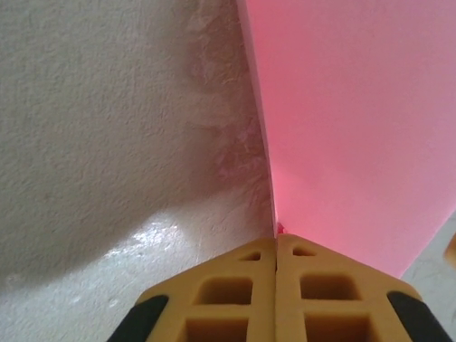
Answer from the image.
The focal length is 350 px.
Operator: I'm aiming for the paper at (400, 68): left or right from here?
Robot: right
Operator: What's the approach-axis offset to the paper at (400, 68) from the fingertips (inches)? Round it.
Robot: 2 in
